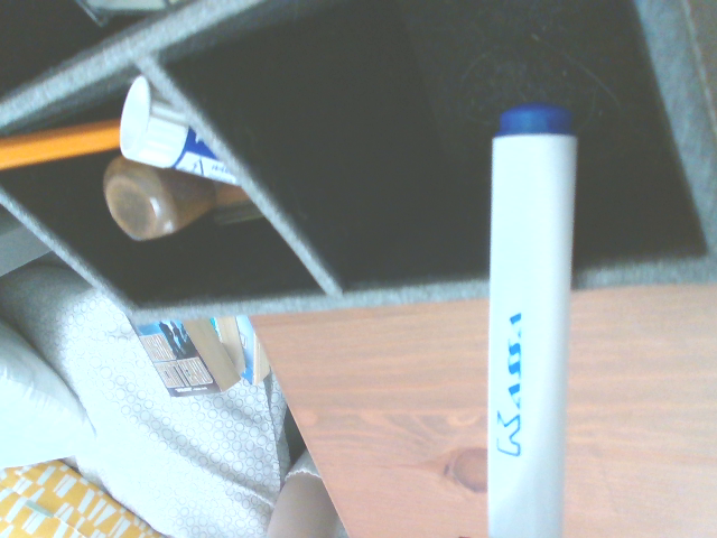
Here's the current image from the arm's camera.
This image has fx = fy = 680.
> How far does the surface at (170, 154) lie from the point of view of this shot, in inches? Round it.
7
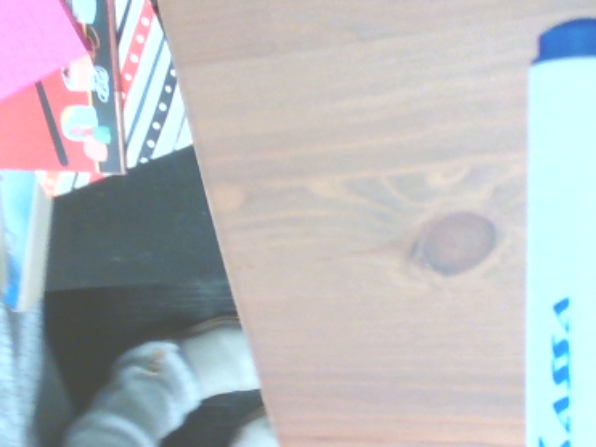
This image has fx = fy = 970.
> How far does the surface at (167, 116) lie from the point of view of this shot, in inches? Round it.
26
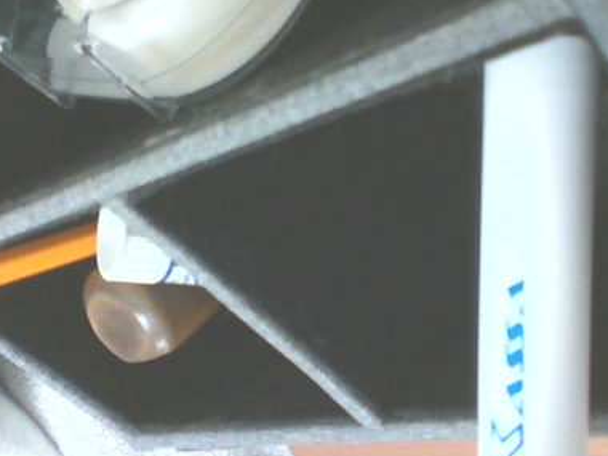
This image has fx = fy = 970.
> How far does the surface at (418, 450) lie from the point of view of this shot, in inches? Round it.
12
